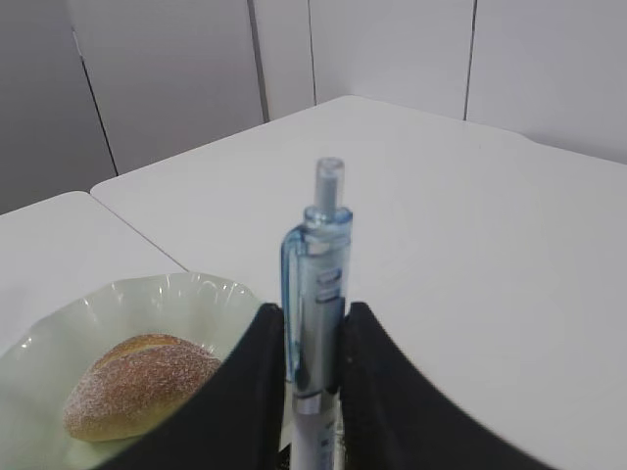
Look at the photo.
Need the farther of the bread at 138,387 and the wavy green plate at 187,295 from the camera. wavy green plate
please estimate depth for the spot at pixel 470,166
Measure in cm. 73.2
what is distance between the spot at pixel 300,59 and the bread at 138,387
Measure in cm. 97.0
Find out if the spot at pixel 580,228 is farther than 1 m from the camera no
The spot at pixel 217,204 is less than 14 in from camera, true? no
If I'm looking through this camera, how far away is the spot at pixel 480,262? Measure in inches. 20.7
